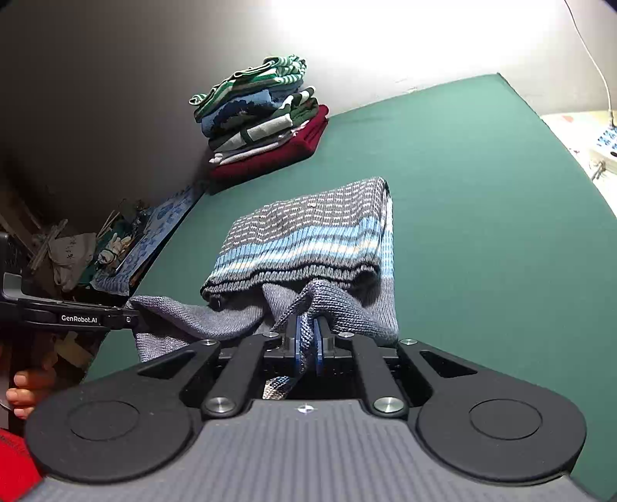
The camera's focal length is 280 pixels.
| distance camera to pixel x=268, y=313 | 0.288 m |
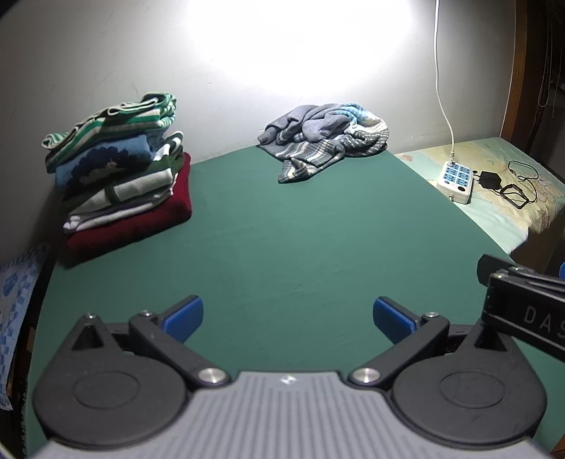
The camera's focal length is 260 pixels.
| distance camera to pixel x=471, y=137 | 0.877 m |
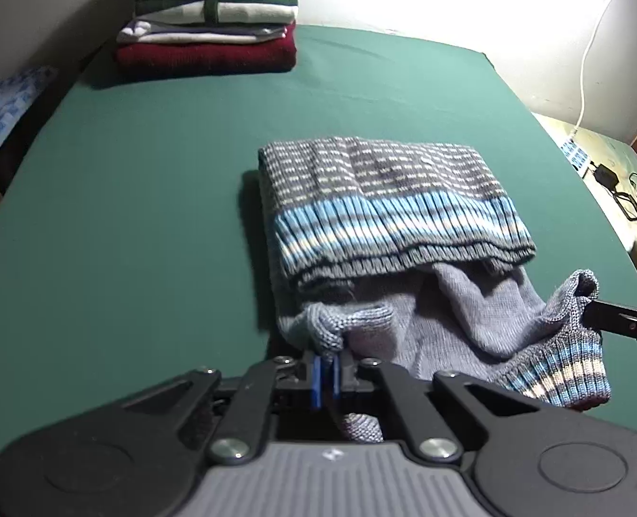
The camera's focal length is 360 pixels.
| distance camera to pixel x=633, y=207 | 0.672 m |
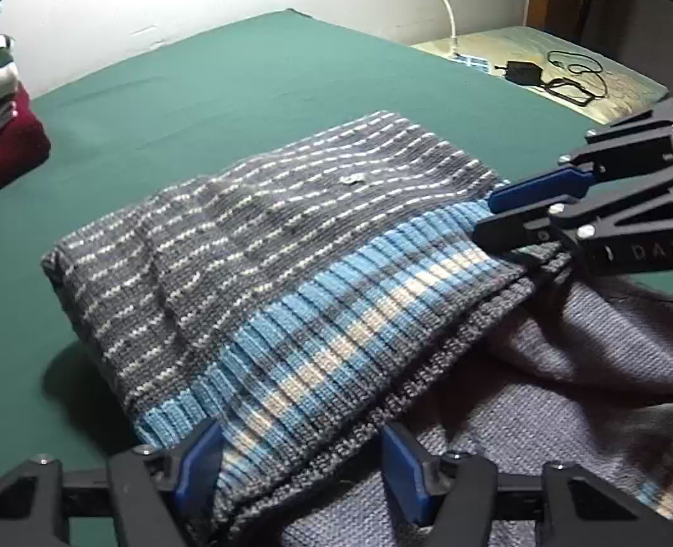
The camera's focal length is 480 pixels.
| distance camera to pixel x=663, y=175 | 0.157 m |
